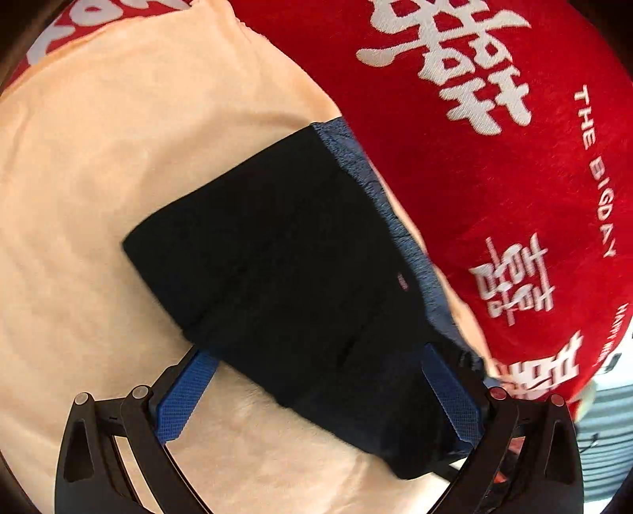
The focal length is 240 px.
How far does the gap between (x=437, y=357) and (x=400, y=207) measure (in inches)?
10.51

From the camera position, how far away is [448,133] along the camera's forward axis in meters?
0.240

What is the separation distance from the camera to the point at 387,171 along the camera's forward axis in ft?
0.969

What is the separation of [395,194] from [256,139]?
0.214m

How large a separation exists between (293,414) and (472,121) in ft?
1.220

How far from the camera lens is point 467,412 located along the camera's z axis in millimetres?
64

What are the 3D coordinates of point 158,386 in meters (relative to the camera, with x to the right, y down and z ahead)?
(-0.059, 0.043, 0.070)

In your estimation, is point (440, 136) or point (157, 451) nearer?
point (157, 451)

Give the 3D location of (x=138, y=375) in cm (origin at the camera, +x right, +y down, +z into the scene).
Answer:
(-9.4, 5.5, 9.5)

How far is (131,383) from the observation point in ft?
0.300

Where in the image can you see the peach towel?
[99,178]

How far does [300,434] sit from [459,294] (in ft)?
1.155

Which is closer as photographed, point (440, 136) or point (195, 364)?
point (195, 364)

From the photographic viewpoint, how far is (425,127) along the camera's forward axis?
245 millimetres

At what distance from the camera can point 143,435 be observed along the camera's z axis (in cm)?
4.6

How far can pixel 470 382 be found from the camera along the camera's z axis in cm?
7.2

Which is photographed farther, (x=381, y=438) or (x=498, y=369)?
(x=498, y=369)

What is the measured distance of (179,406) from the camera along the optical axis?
72mm
